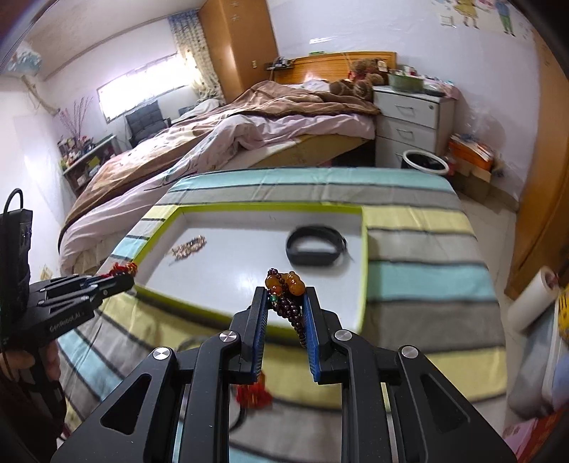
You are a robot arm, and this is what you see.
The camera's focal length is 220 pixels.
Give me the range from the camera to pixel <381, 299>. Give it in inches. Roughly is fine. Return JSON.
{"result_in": 7}

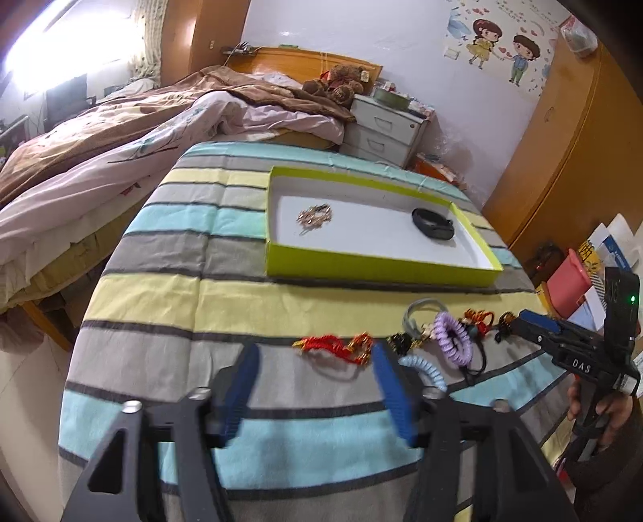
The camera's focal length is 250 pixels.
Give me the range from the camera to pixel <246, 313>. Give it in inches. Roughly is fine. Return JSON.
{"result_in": 7}

